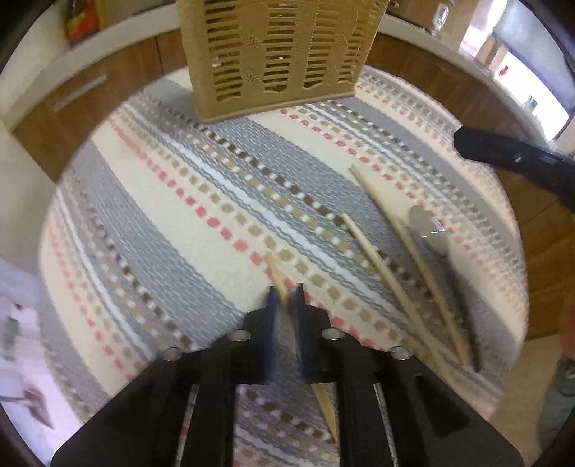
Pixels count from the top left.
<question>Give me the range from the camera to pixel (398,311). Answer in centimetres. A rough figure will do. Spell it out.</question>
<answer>Thirteen centimetres.</answer>
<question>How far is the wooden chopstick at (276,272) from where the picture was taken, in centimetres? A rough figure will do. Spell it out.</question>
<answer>Thirteen centimetres.</answer>
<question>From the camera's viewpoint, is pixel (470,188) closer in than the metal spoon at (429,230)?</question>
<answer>No.</answer>
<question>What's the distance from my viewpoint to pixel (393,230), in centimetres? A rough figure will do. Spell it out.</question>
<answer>Fifteen centimetres.</answer>
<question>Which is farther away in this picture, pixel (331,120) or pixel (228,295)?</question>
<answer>Pixel (331,120).</answer>
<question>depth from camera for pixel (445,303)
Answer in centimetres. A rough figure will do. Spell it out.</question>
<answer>Fourteen centimetres.</answer>
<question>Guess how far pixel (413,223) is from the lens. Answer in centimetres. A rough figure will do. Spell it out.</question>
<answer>Sixteen centimetres.</answer>
